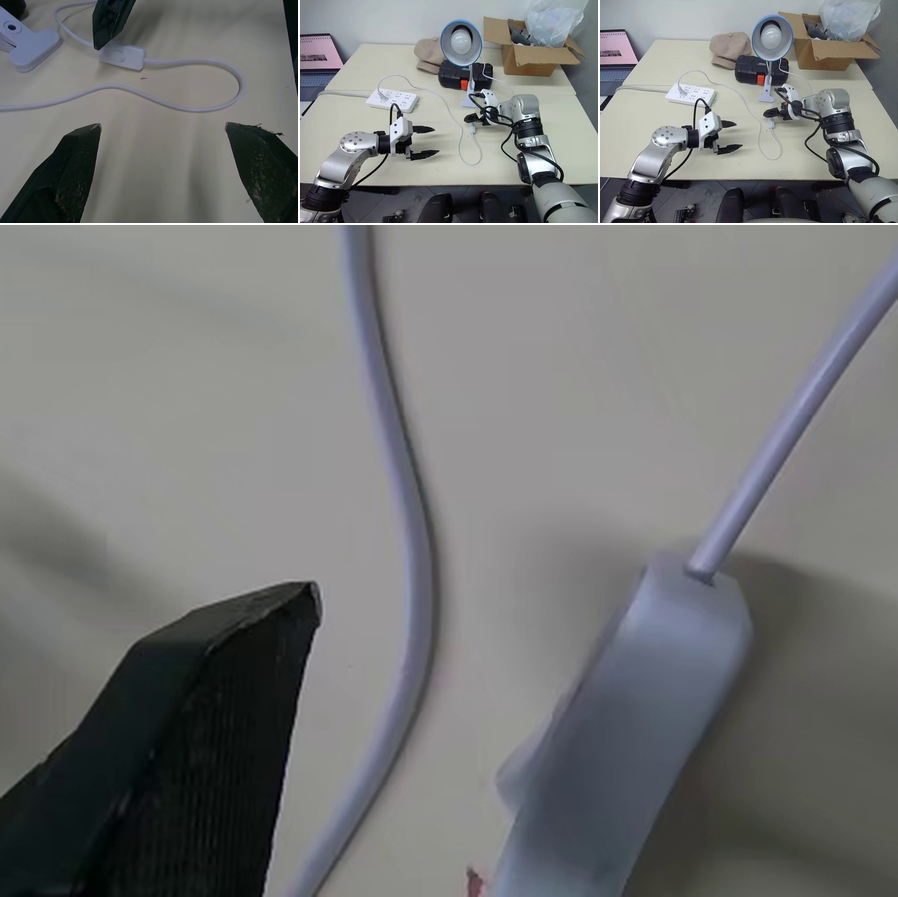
Please report the distance between the lens and the switch located at (612, 786).
a: 10.7 cm
b: 50.2 cm
c: 18.0 cm
d: 30.0 cm
Answer: a
Estimate the distance from the camera to point (259, 596).
a: 1.0 cm
b: 10.0 cm
c: 4.7 cm
d: 2.2 cm
Answer: b
From this vantage point, how far off is point (542, 624)?
a: 3.5 cm
b: 7.1 cm
c: 28.5 cm
d: 14.2 cm
Answer: d
Which is farther away in this picture, point (406, 411) or point (193, 788)?
a: point (406, 411)
b: point (193, 788)
Answer: a
nearer the camera? point (75, 786) or point (612, 881)
a: point (612, 881)
b: point (75, 786)
Answer: b
